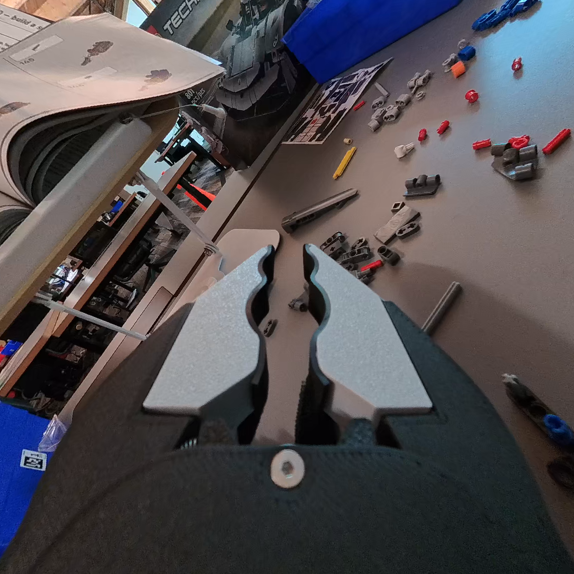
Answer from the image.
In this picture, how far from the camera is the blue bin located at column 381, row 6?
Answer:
The camera is 0.358m from the blue bin located at column 381, row 6.
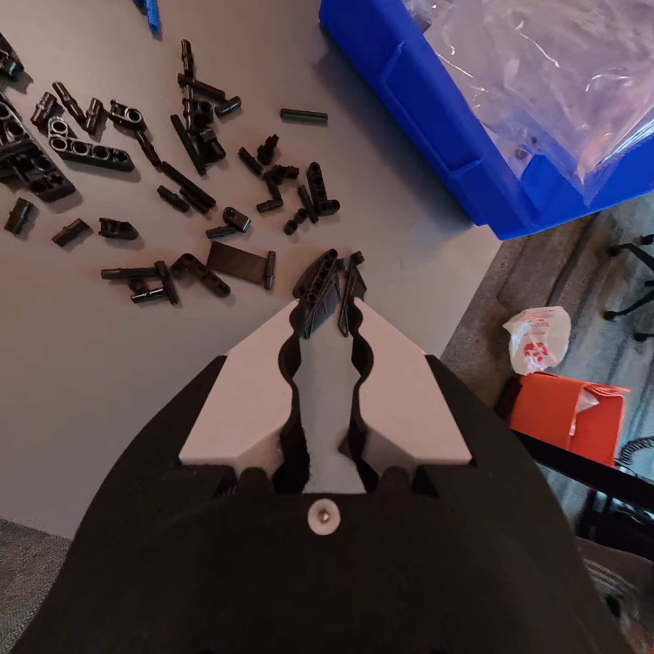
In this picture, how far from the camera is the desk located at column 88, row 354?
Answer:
The camera is 0.140m from the desk located at column 88, row 354.
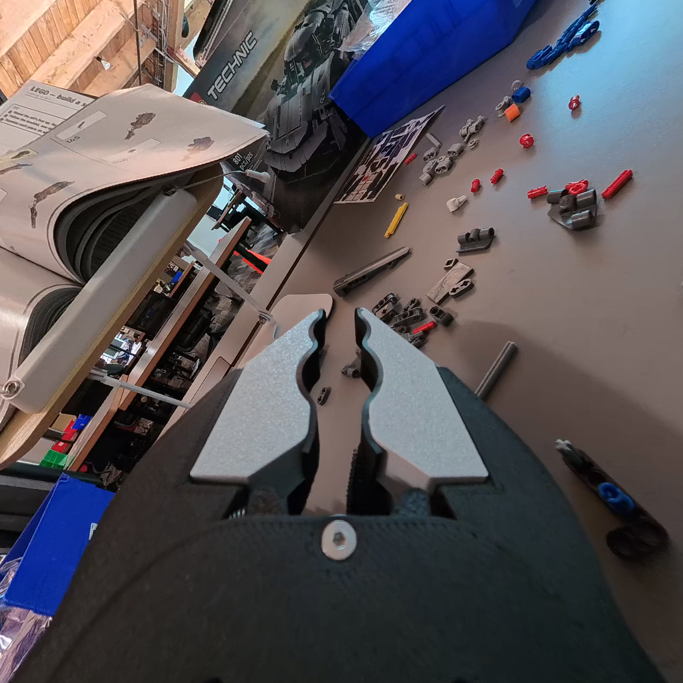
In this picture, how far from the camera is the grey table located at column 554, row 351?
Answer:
The camera is 0.134m from the grey table located at column 554, row 351.
